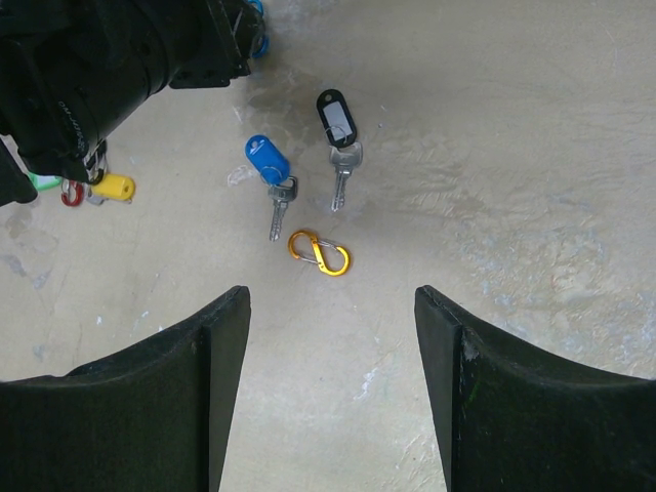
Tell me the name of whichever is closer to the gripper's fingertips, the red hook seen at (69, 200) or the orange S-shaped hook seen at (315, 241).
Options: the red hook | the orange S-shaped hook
the orange S-shaped hook
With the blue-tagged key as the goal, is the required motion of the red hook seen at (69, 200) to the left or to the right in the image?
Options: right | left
right
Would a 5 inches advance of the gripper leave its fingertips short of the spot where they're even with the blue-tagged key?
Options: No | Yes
Yes
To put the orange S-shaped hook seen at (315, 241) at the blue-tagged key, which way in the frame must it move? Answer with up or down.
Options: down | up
up
